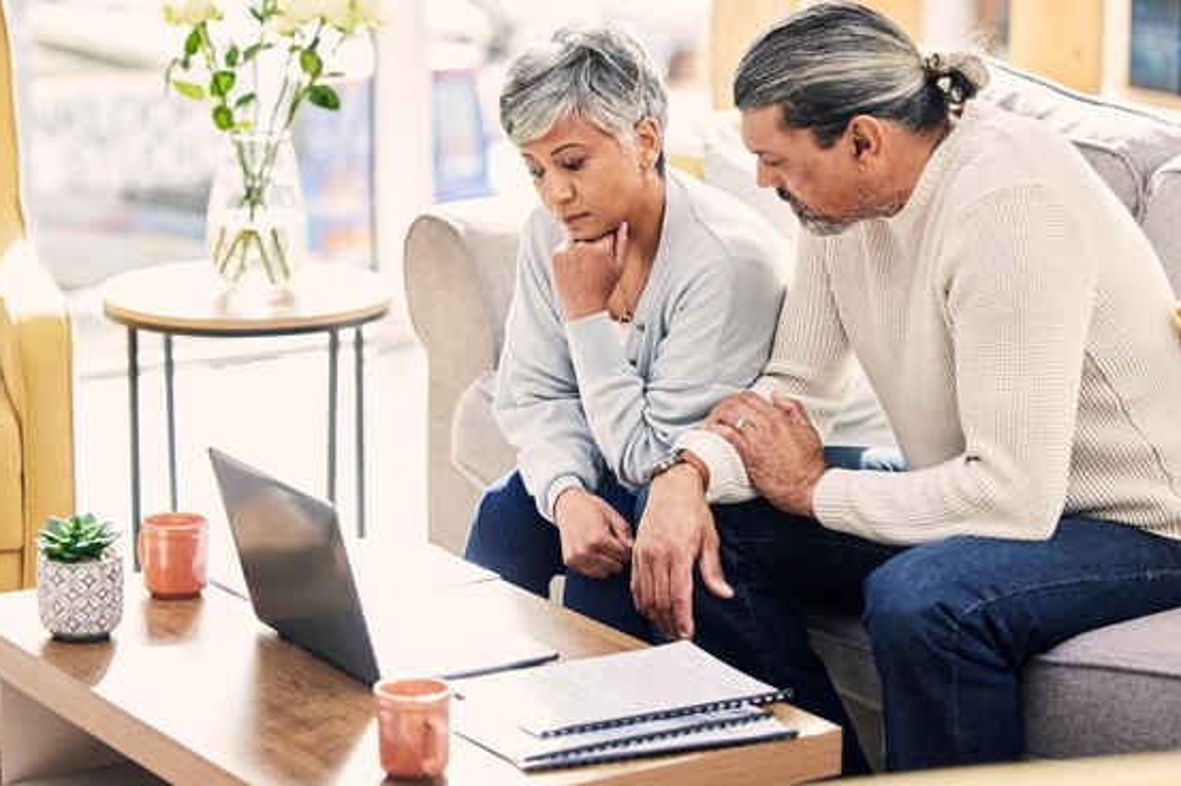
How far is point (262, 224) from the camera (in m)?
3.154
